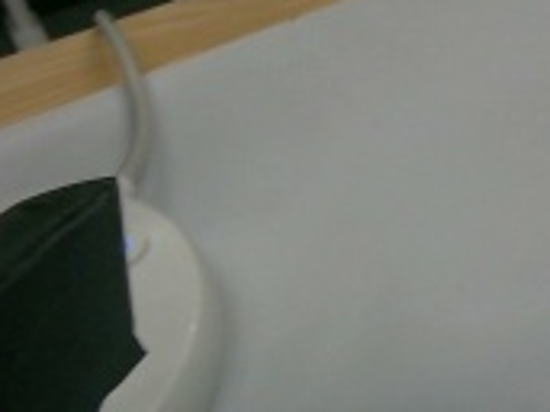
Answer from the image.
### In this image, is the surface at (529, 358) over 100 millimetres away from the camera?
Yes.

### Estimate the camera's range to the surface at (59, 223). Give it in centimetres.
8.1 centimetres.

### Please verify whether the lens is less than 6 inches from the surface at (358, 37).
No.

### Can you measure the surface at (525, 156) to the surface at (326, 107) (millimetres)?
90 millimetres.

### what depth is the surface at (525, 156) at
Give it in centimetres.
26.9 centimetres.

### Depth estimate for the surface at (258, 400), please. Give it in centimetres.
21.1 centimetres.

